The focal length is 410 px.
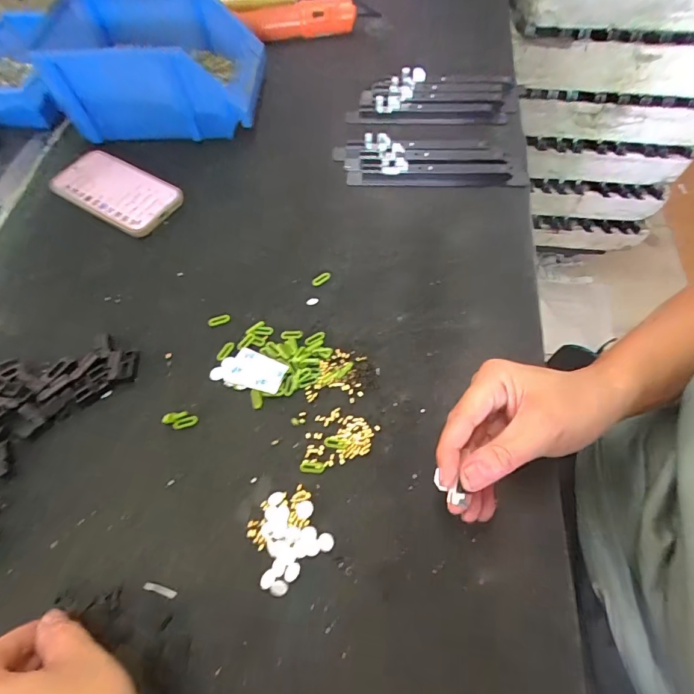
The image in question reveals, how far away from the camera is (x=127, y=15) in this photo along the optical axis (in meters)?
0.50

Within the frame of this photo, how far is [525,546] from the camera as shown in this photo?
0.998ft

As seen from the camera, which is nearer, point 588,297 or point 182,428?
point 182,428

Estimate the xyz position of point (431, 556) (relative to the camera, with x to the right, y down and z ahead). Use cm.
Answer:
(6.3, 15.5, 30.8)

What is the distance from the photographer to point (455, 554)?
1.008 feet

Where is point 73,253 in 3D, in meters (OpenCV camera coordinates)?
(-0.308, -0.105, 0.457)

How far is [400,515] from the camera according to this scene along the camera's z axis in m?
0.32

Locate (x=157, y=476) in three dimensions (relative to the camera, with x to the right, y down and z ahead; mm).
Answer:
(-158, 108, 346)

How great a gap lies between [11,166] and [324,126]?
1.320 ft

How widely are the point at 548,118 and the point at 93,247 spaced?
901 mm

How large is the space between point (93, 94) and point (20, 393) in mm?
356

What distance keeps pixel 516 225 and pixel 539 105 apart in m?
0.59

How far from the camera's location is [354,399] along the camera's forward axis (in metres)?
0.36

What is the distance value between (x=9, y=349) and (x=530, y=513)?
49.5cm

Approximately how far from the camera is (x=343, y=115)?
52.7 centimetres

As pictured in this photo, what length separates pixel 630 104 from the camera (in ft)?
2.67

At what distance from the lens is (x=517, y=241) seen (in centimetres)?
42.1

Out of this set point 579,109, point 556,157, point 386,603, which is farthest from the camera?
point 556,157

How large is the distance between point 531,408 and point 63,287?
47.2cm

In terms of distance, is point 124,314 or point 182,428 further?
point 124,314

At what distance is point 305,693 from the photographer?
0.912ft

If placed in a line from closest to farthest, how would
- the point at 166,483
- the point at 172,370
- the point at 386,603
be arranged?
the point at 386,603 → the point at 166,483 → the point at 172,370

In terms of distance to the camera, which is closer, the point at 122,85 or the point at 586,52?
the point at 122,85
